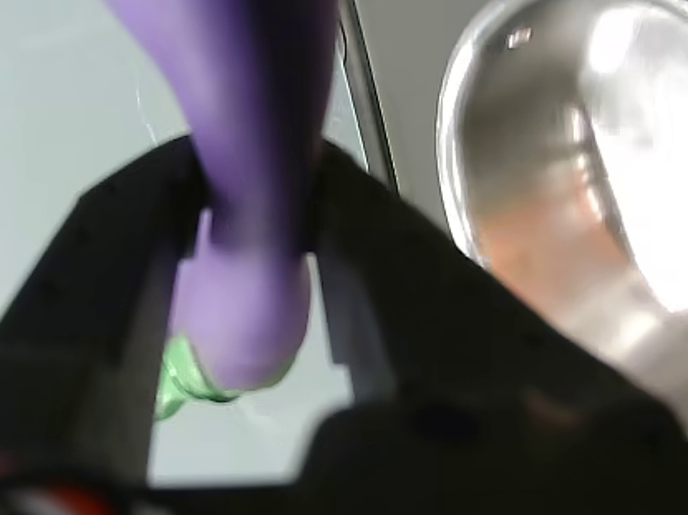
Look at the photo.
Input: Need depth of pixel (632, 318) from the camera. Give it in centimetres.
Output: The camera is 36.3cm from pixel (632, 318).
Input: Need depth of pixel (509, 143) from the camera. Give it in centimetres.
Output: The camera is 35.8cm from pixel (509, 143).
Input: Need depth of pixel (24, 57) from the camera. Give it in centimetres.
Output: The camera is 44.4cm from pixel (24, 57).
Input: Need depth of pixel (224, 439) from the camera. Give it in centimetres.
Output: The camera is 57.9cm from pixel (224, 439).
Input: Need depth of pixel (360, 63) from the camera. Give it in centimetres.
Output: The camera is 55.2cm from pixel (360, 63).
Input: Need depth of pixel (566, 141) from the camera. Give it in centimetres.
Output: The camera is 37.0cm from pixel (566, 141).
